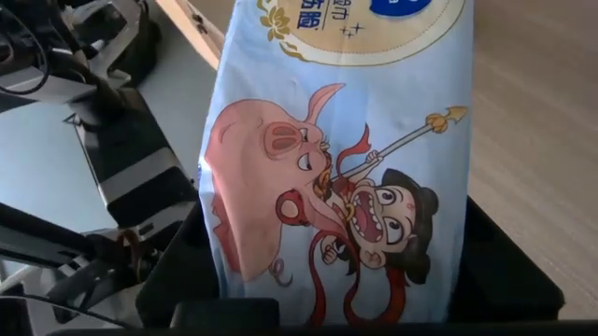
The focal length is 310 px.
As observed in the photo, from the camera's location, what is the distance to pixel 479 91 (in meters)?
0.483

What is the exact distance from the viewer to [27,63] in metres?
0.524

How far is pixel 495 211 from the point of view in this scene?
417mm
